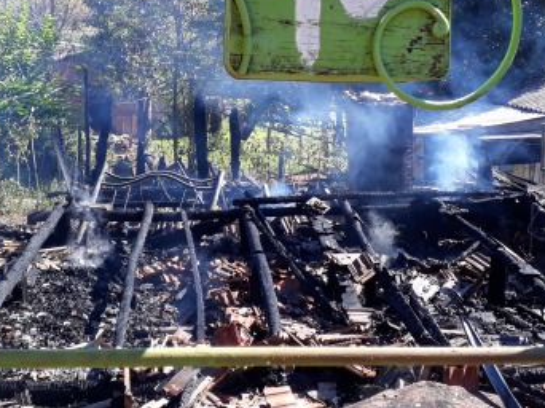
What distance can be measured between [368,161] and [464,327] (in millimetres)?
9572

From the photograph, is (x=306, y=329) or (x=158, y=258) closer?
(x=306, y=329)

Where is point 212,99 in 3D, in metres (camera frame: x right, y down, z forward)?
(-1.70, -2.98, 22.55)

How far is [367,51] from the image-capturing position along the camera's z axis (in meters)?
2.41

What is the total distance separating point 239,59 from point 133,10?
21.7m

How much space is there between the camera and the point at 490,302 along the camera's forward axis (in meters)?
9.85

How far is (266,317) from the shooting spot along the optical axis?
8350mm

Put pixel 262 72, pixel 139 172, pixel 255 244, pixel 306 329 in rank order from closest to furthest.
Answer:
pixel 262 72
pixel 306 329
pixel 255 244
pixel 139 172

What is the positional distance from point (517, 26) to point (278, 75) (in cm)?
75

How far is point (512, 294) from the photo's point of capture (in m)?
10.2

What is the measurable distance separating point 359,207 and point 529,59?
15464mm

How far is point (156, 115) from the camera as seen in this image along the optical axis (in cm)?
2447

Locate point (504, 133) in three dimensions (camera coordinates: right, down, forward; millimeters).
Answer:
(7095, -2179, 24352)

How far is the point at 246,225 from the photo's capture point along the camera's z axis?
430 inches

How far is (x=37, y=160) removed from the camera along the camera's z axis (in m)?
22.6

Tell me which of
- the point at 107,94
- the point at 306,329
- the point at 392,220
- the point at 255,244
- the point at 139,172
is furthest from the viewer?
the point at 107,94

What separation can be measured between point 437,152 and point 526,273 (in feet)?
49.7

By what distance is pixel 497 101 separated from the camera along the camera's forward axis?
88.5 ft

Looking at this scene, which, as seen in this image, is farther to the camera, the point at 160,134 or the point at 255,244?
the point at 160,134

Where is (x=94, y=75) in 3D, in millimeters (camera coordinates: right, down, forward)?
(-5288, -3817, 23461)

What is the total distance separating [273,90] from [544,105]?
350 inches

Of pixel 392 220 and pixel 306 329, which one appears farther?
pixel 392 220

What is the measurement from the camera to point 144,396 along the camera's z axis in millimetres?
7180
